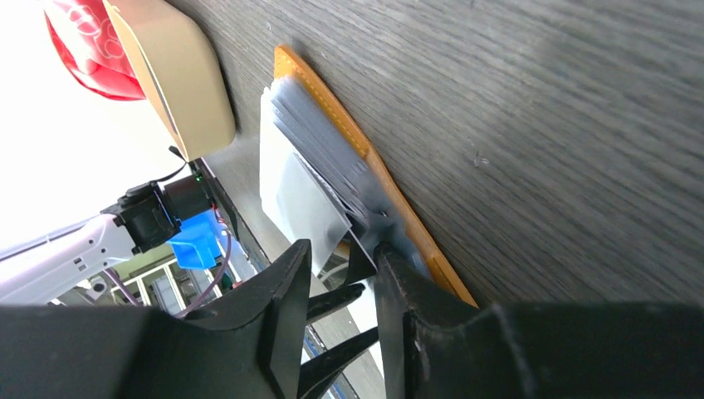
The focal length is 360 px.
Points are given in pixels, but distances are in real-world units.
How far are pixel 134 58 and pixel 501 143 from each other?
38.4 centimetres

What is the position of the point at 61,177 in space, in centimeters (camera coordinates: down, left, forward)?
(-5.4, 58.1, 72.2)

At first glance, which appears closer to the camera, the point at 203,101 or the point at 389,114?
the point at 389,114

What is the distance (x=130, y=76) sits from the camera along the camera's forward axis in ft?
1.435

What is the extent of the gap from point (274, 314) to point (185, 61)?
0.210m

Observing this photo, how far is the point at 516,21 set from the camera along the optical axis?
66mm

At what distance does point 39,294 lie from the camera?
1.337 ft

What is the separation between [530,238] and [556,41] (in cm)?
4.4

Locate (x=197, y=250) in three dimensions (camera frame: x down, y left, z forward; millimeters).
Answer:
(121, 392, 932)

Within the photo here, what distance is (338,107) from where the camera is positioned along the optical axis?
0.428 feet

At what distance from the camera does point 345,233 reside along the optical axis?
0.141 m

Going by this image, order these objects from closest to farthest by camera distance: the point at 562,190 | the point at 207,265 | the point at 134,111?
the point at 562,190, the point at 134,111, the point at 207,265

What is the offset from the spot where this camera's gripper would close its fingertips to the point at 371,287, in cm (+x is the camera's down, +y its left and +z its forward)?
(2.0, -1.4, 1.5)

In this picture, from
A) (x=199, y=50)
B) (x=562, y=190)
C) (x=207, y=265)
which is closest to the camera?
(x=562, y=190)

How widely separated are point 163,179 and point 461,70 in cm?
57.6

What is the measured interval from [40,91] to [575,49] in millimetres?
813

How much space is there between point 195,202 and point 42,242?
0.189 metres

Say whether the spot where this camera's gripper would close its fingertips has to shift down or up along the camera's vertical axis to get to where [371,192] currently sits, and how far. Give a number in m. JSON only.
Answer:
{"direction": "up", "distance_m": 0.022}

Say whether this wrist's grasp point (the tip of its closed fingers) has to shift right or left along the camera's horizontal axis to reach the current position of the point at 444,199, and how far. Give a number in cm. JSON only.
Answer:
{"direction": "right", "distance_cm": 3.2}

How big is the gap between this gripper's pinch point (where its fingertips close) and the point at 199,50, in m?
0.172

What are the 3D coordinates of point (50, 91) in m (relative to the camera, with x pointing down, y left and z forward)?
(-0.198, 0.523, 0.624)

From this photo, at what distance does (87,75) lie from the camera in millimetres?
425

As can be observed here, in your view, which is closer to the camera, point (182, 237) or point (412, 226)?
point (412, 226)

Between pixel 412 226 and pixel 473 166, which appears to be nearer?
pixel 473 166

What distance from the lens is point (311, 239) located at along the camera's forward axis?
156mm

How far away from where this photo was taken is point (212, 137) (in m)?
0.264

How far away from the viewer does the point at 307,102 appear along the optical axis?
13.4 centimetres
